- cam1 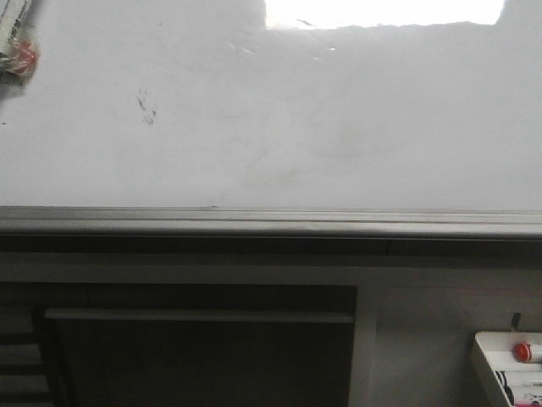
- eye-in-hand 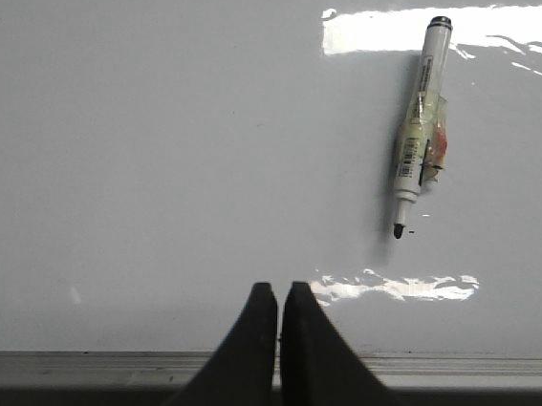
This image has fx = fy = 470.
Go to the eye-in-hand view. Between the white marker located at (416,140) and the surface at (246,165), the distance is 0.10 metres.
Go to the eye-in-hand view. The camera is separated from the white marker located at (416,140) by 0.26 metres.
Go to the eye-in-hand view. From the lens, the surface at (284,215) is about 0.28 metres away.
